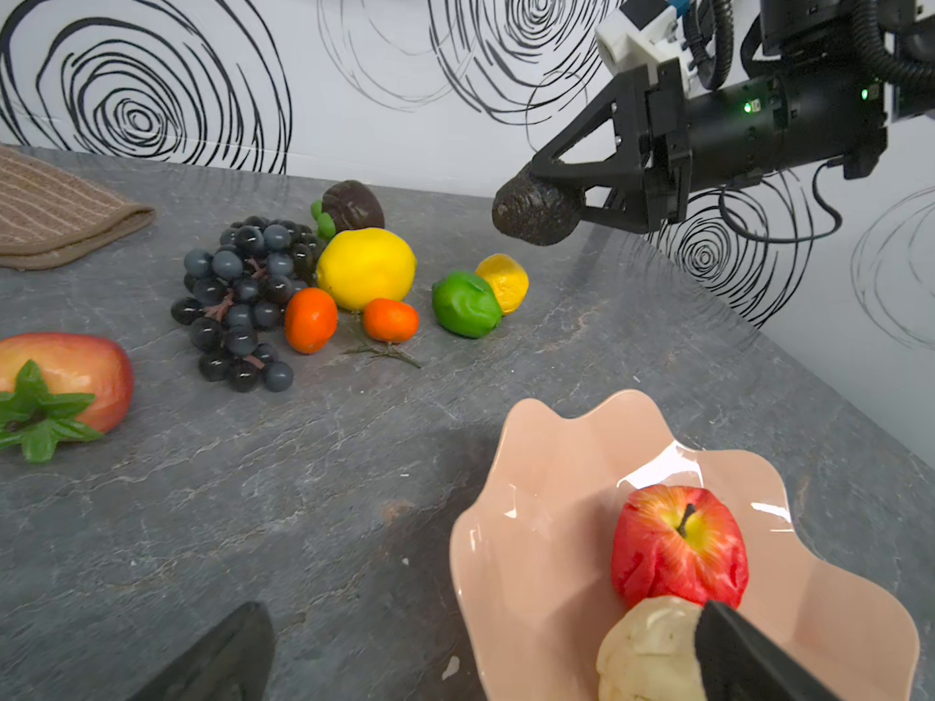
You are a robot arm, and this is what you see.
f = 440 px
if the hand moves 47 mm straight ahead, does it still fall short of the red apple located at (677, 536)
yes
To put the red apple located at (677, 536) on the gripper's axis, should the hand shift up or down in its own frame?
down
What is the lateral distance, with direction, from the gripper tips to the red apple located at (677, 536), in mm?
101 mm to the right
